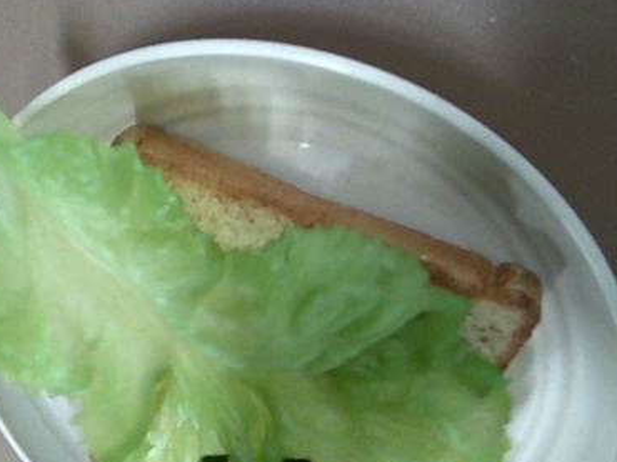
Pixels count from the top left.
viewer distance to the spot at [526, 376] (cm):
17
the plate at [566, 361] z distance from camera (cm):
16
the spot at [225, 402] depth from viewpoint (cm):
15
